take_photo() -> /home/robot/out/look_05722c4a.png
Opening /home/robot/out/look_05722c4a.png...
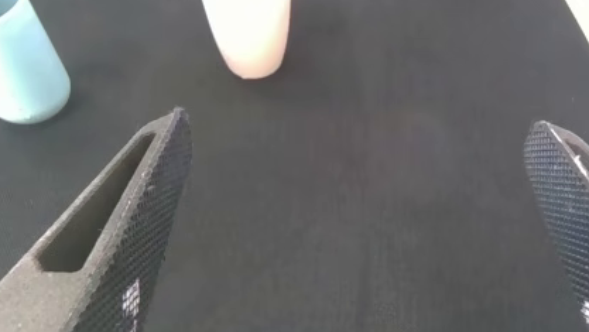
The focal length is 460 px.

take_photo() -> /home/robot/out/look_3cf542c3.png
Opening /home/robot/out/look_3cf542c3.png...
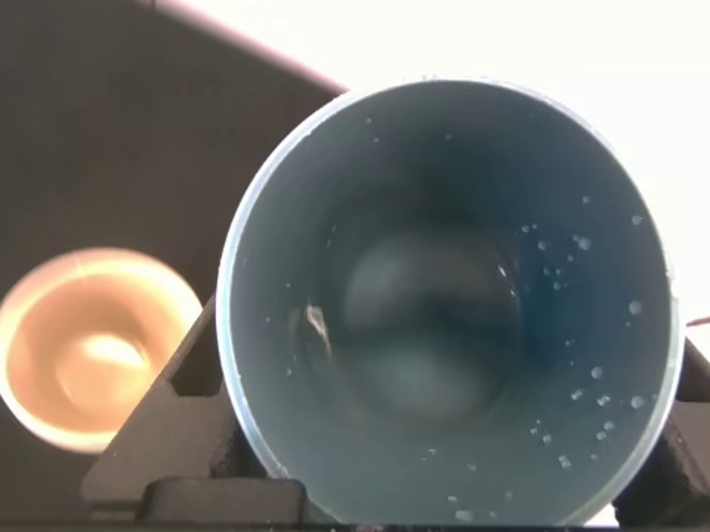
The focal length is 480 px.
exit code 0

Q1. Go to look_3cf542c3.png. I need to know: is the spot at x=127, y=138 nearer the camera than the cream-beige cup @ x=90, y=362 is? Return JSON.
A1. {"estimate": false}

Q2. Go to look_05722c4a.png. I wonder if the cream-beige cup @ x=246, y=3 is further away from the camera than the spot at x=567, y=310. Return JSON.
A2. {"estimate": true}

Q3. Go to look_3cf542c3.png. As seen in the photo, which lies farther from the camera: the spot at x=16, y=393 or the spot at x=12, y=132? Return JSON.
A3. {"estimate": "spot at x=12, y=132"}

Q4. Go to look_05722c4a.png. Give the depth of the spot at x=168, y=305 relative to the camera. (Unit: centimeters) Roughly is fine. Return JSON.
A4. {"estimate_cm": 34}

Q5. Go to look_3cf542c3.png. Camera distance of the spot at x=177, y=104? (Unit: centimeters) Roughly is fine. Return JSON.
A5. {"estimate_cm": 36}

